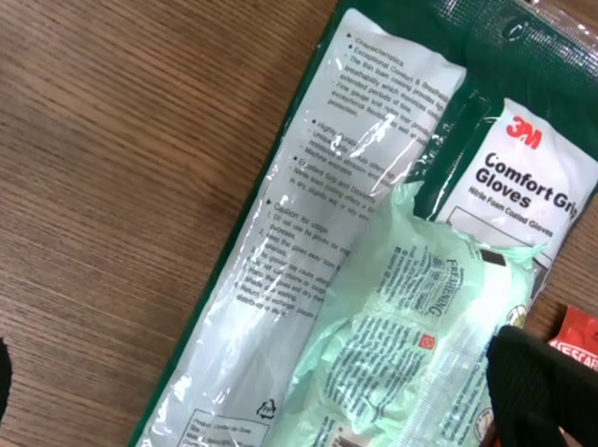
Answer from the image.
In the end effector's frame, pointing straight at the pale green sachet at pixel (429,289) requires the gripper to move down.
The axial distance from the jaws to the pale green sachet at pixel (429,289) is 5 cm.
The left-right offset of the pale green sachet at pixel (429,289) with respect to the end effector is 6 cm right.
